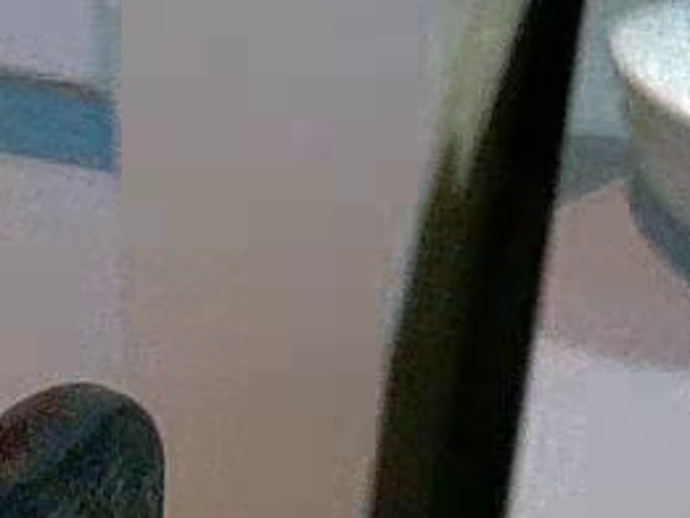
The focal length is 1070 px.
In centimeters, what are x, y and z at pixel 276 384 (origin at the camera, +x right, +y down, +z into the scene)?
(-2.2, 4.1, 34.2)

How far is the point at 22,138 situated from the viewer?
331 millimetres

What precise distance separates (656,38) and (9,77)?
7.63 inches

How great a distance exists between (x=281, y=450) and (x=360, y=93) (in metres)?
0.135

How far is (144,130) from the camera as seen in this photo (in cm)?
30.7

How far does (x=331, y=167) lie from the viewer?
294mm

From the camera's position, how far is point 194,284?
1.084ft

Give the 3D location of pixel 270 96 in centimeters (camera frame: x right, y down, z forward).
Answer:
(-1.9, -4.2, 28.8)

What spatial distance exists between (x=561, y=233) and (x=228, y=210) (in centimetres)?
10.0

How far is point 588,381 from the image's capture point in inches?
10.47

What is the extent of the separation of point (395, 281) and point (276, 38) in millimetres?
77

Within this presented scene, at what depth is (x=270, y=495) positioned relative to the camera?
14.62 inches

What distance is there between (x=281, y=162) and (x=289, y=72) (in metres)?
0.027

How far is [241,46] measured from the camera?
0.928 ft

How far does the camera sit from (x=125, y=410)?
0.096 m

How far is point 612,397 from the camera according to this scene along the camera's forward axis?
0.859ft

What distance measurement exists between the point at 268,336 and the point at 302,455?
0.162 feet

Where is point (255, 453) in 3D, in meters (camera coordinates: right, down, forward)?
(-0.030, 0.067, 0.362)
